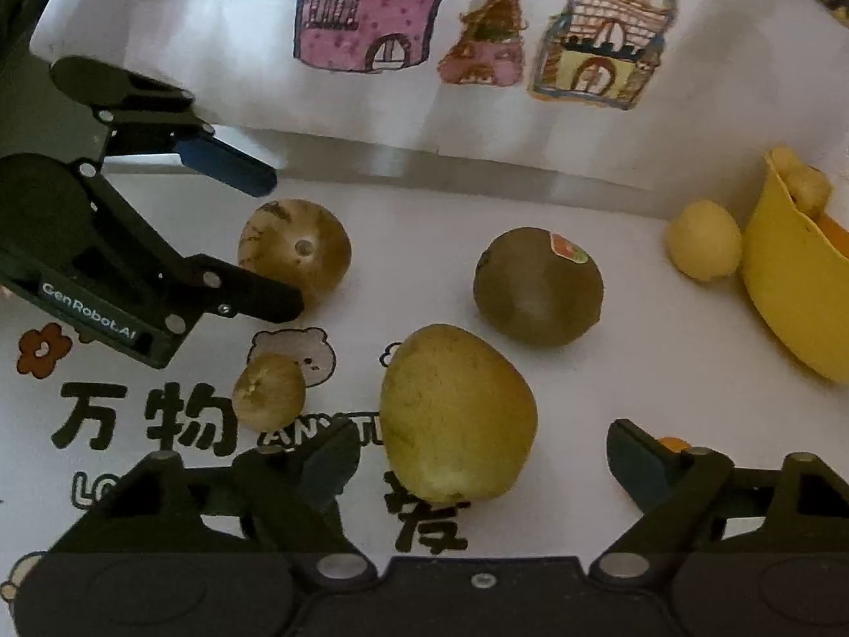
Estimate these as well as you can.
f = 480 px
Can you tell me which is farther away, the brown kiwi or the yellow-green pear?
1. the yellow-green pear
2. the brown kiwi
2
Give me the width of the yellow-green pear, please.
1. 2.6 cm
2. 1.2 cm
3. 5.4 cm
3
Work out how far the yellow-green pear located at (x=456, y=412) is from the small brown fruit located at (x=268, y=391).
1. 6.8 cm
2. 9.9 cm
1
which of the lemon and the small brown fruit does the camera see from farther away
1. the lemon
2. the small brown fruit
1
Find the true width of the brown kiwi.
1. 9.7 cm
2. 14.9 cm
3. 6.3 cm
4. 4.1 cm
3
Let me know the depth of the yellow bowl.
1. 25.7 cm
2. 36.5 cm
1
